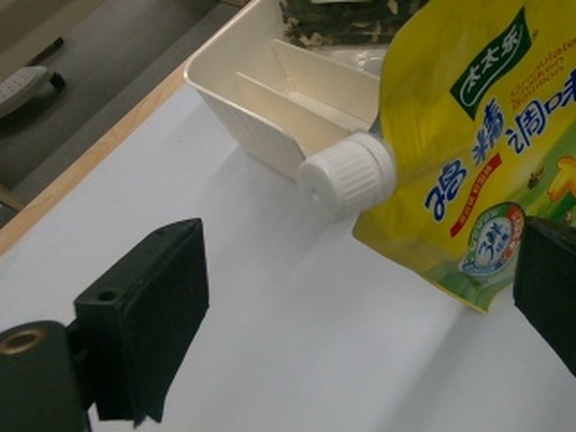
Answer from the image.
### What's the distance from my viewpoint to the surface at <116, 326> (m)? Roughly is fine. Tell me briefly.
Depth: 0.06m.

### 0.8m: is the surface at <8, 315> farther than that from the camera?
nope

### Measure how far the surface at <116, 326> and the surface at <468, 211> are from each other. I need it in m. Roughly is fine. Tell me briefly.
Straight line: 0.13m.

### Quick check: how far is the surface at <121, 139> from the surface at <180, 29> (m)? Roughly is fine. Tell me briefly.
About 1.42m apart.

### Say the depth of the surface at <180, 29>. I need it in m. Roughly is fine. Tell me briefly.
About 1.66m from the camera.

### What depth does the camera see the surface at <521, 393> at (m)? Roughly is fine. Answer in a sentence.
The depth is 0.21m.

